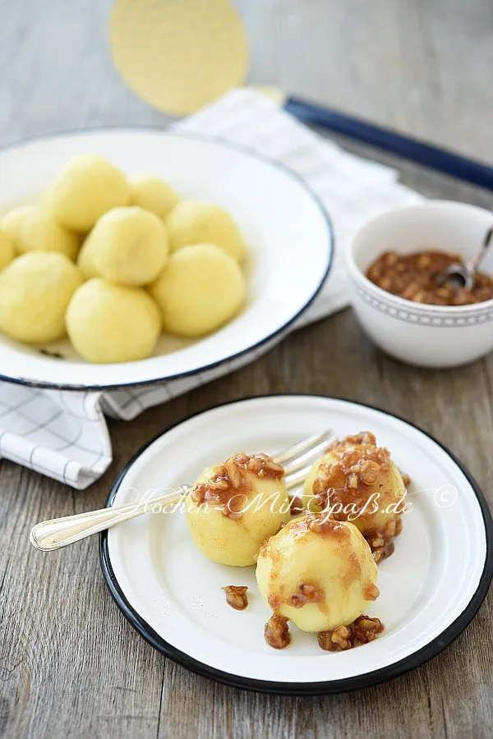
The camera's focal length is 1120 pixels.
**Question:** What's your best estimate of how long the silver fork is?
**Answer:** Approx. 6.8 in

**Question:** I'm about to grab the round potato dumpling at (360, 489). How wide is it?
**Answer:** Approx. 2.6 in

